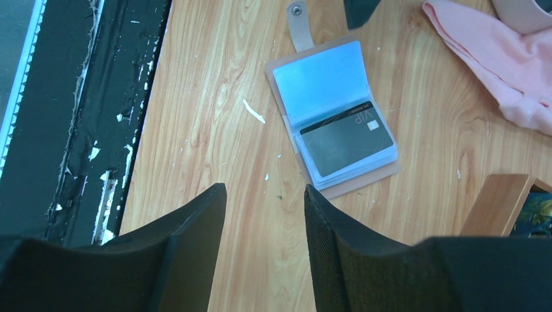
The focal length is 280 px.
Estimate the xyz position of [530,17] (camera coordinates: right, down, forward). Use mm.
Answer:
(279, -149, 303)

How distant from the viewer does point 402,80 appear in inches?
12.52

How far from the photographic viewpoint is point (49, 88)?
281mm

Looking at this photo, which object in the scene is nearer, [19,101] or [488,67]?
[19,101]

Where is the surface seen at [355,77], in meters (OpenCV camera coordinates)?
(0.087, -0.082, 0.297)

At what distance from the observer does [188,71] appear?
0.299 metres

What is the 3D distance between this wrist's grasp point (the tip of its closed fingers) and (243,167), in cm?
15.0

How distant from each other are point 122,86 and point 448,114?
36.2 centimetres

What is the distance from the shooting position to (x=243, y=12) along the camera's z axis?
308 millimetres

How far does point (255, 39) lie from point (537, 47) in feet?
1.038

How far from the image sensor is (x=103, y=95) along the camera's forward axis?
0.289m

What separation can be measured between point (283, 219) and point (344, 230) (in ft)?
0.710

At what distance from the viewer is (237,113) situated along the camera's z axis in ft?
0.984

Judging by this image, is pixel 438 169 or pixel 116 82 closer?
pixel 116 82

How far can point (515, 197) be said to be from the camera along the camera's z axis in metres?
0.270

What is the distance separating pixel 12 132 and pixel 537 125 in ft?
1.824

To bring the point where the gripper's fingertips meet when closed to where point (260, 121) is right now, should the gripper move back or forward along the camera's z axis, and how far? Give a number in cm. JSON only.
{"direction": "forward", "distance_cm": 15.2}

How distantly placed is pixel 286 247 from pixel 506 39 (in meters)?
0.343

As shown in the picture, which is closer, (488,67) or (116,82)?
(116,82)

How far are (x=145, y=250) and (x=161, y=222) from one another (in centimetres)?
3.1

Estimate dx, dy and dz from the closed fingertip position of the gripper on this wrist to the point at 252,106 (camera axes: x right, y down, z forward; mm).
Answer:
(-16, -71, 153)

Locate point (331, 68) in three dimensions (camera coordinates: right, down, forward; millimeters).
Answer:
(59, -87, 284)

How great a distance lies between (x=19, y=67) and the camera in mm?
281

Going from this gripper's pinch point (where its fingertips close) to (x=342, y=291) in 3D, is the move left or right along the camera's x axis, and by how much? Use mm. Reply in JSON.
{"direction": "right", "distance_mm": 22}

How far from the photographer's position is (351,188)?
11.78 inches
